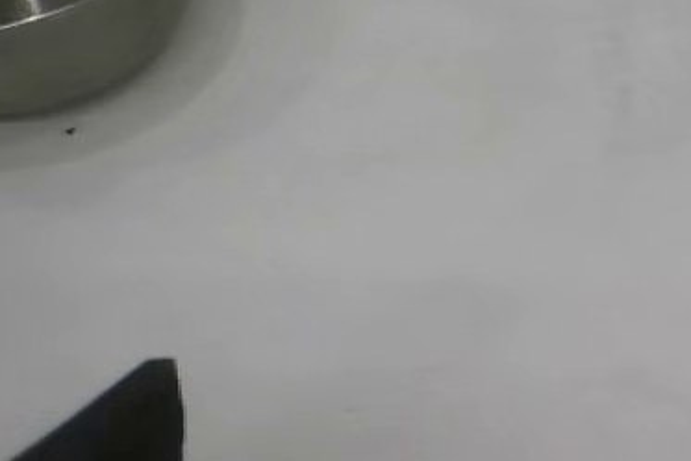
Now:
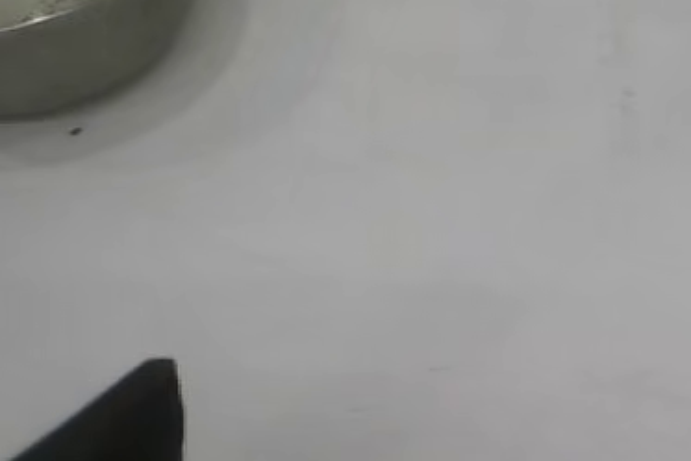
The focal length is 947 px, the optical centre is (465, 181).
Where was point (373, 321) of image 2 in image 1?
[371, 319]
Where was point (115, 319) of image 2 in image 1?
[112, 318]
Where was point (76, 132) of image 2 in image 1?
[71, 131]
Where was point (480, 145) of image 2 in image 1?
[478, 142]
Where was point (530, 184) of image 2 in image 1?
[529, 181]
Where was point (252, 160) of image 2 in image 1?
[249, 158]
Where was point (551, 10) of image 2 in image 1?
[548, 7]
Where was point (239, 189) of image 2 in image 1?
[236, 188]
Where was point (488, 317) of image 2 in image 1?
[487, 315]
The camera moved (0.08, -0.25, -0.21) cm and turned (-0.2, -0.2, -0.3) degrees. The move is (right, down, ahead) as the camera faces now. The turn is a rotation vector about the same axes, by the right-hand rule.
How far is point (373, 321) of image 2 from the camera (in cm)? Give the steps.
Same point in image 1: (371, 319)
Lens distortion: small
Without the rotation = (371, 319) rotated by (0.2, 0.2, 0.3) degrees = (374, 315)
Parallax in y = 315 - 321 = -6 px, too small to triangulate
Estimated depth ≈ 39.2 cm
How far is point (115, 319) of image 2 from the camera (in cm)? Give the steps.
Same point in image 1: (112, 318)
Lens distortion: small
Without the rotation = (112, 318) rotated by (0.2, 0.2, 0.3) degrees = (115, 313)
Parallax in y = 313 - 319 = -6 px, too small to triangulate
Estimated depth ≈ 39.3 cm
